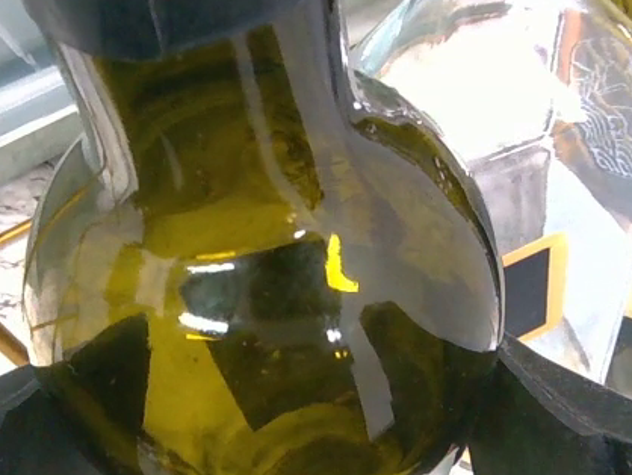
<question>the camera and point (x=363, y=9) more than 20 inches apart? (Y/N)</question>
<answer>N</answer>
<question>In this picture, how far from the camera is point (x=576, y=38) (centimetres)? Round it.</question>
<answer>11 centimetres</answer>
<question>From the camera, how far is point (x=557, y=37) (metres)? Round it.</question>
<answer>0.11 metres</answer>
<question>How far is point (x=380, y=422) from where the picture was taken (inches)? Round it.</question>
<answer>3 inches</answer>
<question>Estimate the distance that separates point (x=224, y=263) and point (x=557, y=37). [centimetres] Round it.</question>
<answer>8 centimetres</answer>
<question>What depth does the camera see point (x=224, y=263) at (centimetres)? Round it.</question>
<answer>8 centimetres</answer>
